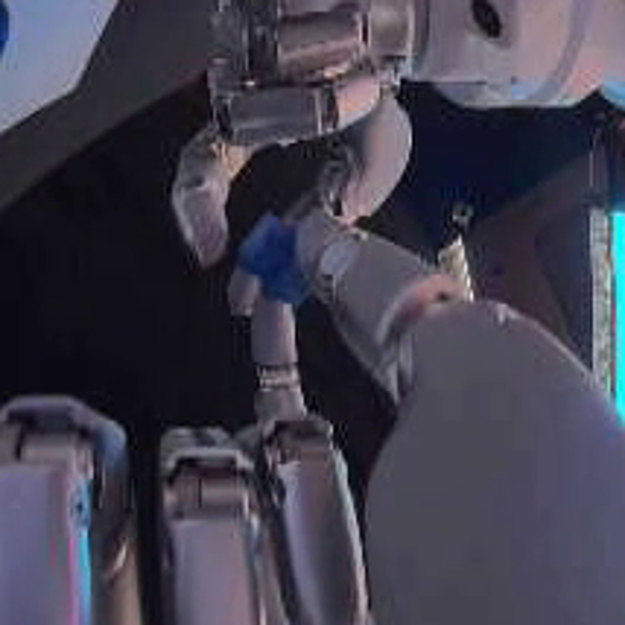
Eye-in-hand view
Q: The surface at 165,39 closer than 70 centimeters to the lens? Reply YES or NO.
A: YES
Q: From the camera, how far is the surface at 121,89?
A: Approximately 40.3 centimeters
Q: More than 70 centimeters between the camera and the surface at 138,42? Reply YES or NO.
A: NO
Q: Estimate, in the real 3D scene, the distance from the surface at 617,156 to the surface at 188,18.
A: Approximately 71.8 centimeters
